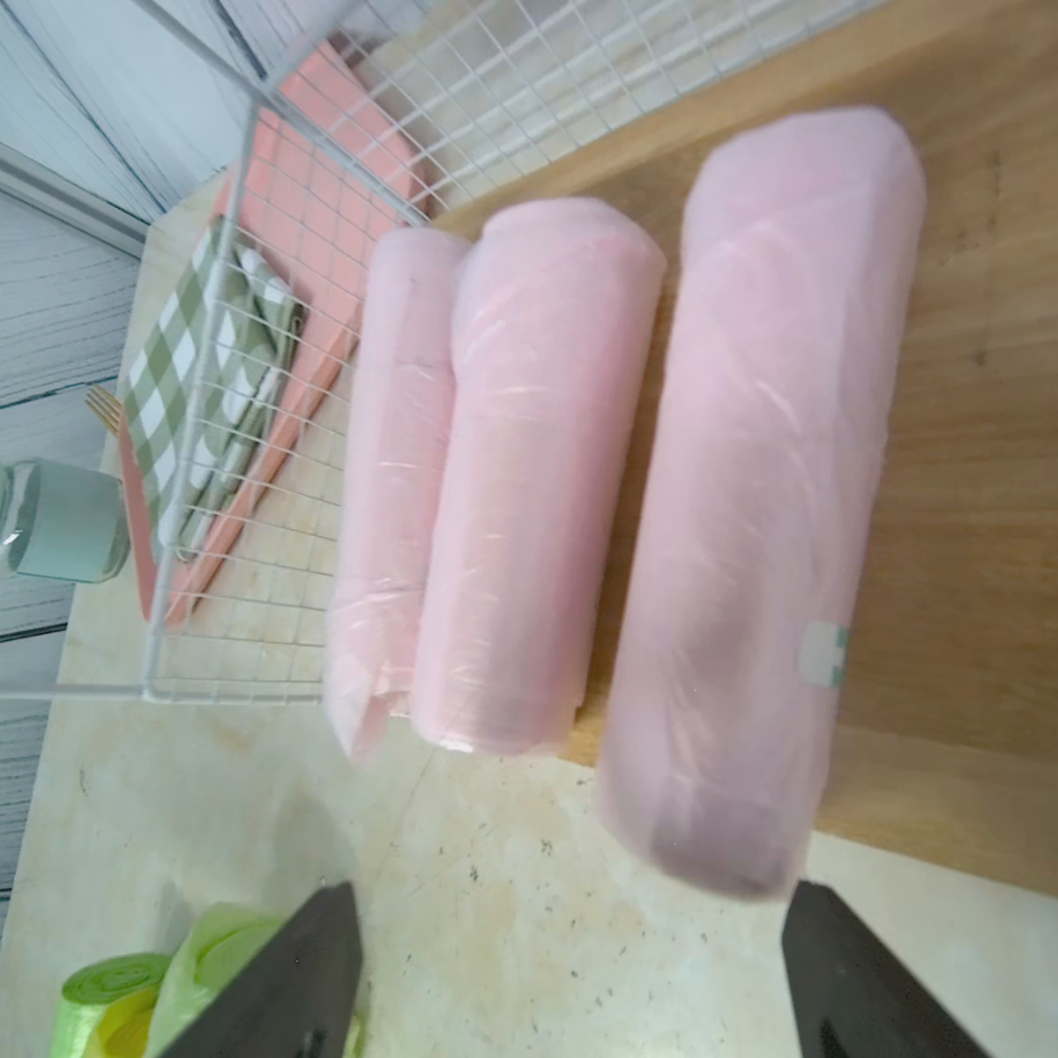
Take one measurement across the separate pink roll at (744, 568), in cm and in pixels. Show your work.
True size ≈ 13.1 cm
Edge pixels: (693, 882), (820, 112)
Apparent size = √((820 - 693)² + (882 - 112)²) = 780 px
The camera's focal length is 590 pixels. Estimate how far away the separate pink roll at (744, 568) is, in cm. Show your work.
Depth = focal length × true size / apparent size = 590 × 13.1 / 780 = 9.9 cm
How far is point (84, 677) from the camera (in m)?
0.46
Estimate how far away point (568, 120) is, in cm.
21.7
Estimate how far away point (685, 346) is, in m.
0.12
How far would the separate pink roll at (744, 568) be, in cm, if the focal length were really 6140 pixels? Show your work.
Depth = focal length × true size / apparent size = 6140 × 13.1 / 780 = 103.1 cm
